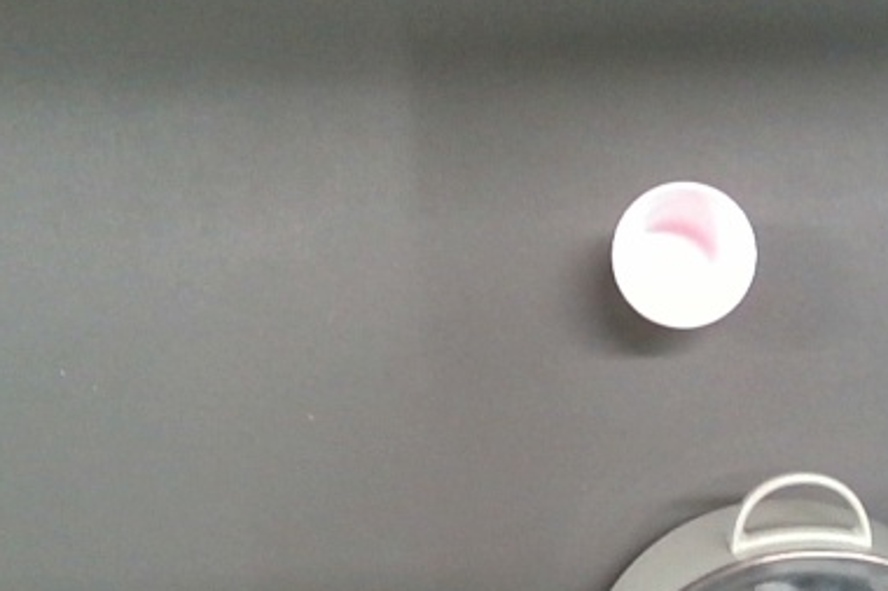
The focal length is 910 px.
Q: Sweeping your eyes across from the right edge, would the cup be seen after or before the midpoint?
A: Before.
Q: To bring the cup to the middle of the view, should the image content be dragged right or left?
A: Left.
